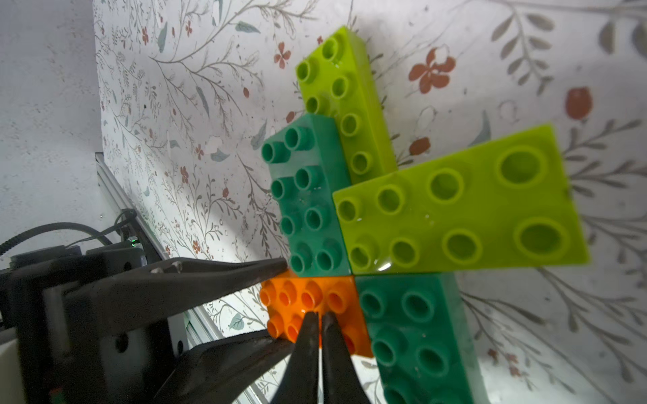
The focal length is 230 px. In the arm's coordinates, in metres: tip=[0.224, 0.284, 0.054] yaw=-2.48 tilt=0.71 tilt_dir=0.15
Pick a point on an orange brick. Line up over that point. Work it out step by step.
Orange brick: at (293, 296)
Going straight down, the gripper lands at: (368, 283)
Error right in the image ≈ -0.020 m
Error up in the image ≈ 0.004 m
Image right, in the arm's axes = (cos(yaw), sin(yaw)) = (cos(-2.48), sin(-2.48)) = (-0.789, -0.614)
Image up, in the arm's axes = (-sin(yaw), cos(yaw)) = (0.614, -0.789)
Move = error right × image right + error up × image up = -0.020 × (-0.789, -0.614) + 0.004 × (0.614, -0.789) = (0.018, 0.009) m
New position = tip + move = (0.224, 0.284) + (0.018, 0.009) = (0.242, 0.293) m
Length of the move = √(0.018² + 0.009²) = 0.02012 m
Lined up before moving (within 0.02 m)? 0.02012 ≥ 0.02, so no
